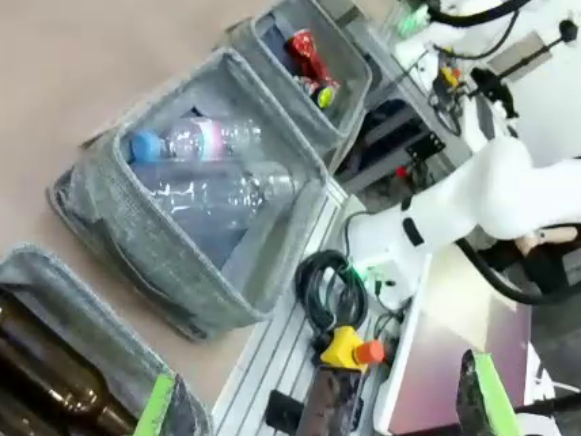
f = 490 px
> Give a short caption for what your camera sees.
Recyclables sorted into grey fabric bins
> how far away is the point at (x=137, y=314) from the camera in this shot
451 mm.
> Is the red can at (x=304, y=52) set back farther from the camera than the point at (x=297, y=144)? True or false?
True.
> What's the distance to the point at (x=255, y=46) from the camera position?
653 mm.
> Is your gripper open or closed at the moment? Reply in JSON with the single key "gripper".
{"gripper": "open"}
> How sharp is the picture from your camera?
Slightly soft and low-resolution
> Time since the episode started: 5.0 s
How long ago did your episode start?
The episode started 5.0 s ago.
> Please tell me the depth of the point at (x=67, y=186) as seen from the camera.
423 mm.
